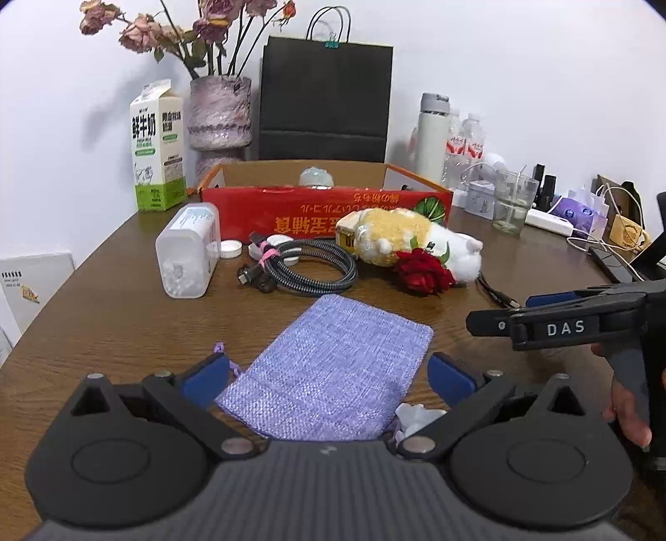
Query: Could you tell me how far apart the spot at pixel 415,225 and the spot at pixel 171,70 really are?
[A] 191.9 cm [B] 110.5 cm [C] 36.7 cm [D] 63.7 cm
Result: D
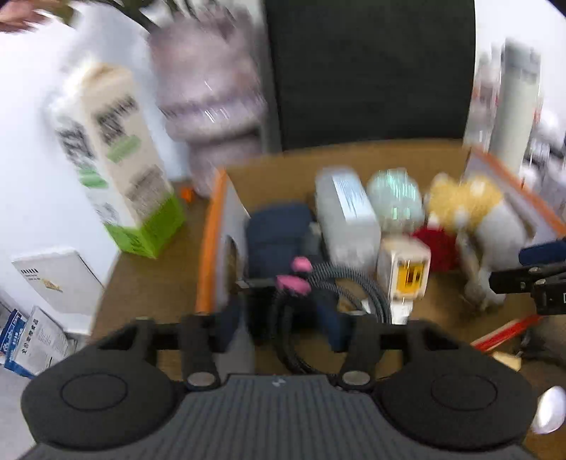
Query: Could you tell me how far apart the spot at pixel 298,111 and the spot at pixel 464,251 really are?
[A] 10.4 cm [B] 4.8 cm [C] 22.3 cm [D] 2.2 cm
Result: C
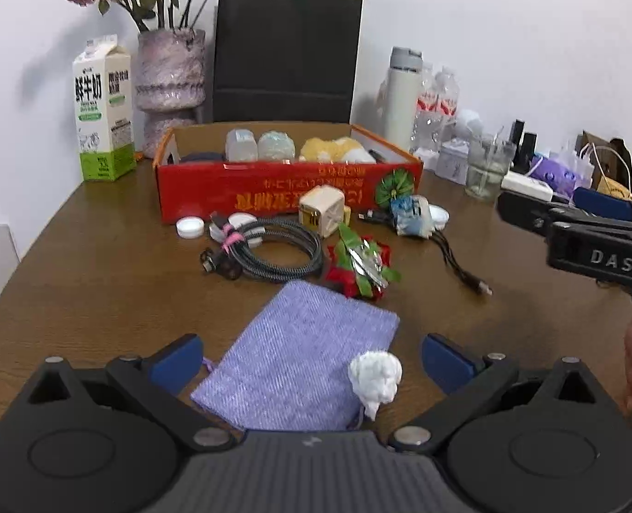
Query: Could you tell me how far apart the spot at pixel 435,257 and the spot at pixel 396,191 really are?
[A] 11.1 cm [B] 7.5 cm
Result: A
